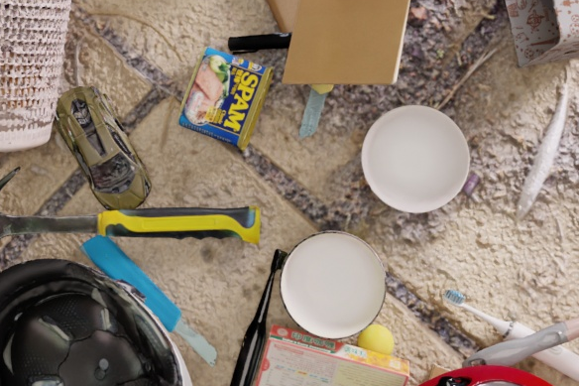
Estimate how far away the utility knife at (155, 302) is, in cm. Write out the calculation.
Edge pixels: (90, 238), (214, 363)
True size across the view ≈ 20.3 cm
Size in pixels = √((214 − 90)² + (363 − 238)²) = 176 px
Focal length ≈ 910 px
Depth = focal length × true size / size in pixels = 910 × 20.3 / 176 = 105.0 cm
